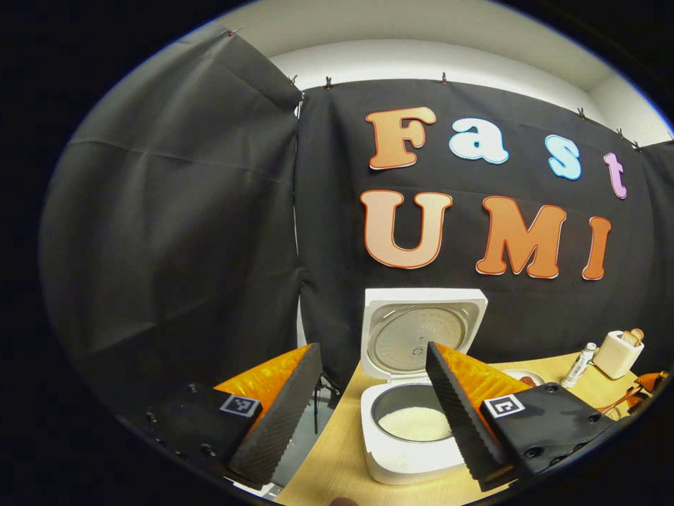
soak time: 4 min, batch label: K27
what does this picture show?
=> A fisheye view past two gripper jaws of an open white rice cooker on a wooden table, with black curtains behind carrying the letters "Fast UMI".
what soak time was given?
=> 4 min
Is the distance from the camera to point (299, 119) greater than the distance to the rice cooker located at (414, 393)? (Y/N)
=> Y
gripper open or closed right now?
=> It's open, with a wide gap between the jaws.
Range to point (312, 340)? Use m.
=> 0.985
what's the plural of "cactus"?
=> It's "cacti", though "cactuses" is also accepted.
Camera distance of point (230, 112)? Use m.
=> 0.505
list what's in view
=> rice cooker, wooden table, black curtains, wall letters, gripper jaws, small white bottle, white container
